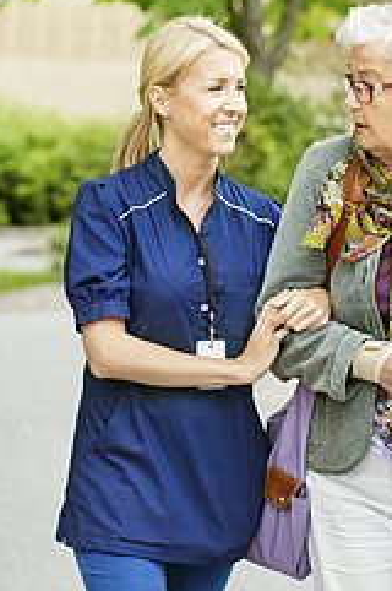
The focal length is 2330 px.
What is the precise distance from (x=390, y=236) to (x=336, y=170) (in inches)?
7.6

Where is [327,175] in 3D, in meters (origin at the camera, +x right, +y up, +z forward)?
(0.26, 0.24, 4.65)

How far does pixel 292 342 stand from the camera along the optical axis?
15.3 feet

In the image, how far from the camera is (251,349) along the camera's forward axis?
15.2 ft

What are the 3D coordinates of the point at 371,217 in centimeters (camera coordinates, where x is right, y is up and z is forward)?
(35, 15, 459)

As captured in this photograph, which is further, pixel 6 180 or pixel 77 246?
pixel 6 180

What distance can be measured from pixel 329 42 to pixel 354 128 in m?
19.3

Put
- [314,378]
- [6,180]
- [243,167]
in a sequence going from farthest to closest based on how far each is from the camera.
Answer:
[6,180] → [243,167] → [314,378]

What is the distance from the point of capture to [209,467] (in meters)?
4.74

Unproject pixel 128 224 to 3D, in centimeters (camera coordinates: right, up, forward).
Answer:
(-14, 14, 471)

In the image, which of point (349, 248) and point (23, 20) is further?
point (23, 20)

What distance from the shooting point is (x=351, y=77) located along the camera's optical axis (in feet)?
14.9

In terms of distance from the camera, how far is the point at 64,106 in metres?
29.2

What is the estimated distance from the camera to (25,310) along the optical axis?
56.3 ft

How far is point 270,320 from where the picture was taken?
4.63 metres

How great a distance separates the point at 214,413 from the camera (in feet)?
15.6

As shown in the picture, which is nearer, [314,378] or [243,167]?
[314,378]

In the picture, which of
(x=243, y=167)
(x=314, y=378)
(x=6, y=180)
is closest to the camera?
(x=314, y=378)

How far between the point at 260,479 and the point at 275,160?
48.1ft

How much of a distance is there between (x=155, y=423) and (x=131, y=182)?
0.49 metres

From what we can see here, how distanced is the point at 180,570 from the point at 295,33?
52.1 ft

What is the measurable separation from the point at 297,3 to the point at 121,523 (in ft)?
50.5

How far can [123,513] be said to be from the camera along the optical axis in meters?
4.66
